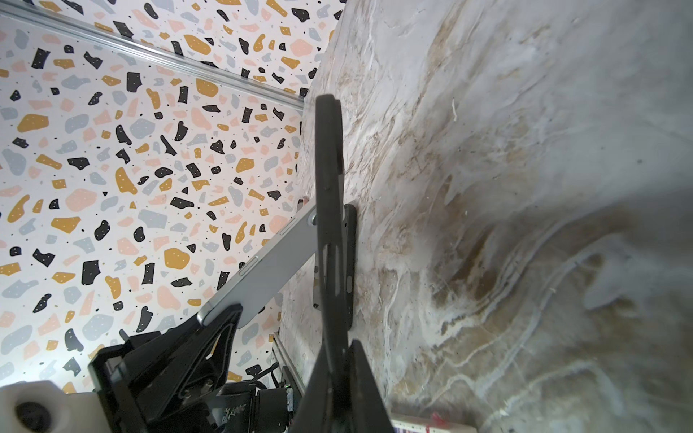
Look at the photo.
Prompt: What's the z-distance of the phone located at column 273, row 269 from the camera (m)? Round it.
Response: 0.20 m

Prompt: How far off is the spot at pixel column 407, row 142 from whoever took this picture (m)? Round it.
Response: 0.24 m

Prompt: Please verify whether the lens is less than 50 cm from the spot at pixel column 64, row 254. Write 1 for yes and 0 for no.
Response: 0

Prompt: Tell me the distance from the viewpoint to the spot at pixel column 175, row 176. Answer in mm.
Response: 716 mm

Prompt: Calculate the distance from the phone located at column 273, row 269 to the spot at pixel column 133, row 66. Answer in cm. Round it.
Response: 87 cm

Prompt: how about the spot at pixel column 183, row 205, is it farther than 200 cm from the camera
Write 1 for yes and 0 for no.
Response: 0

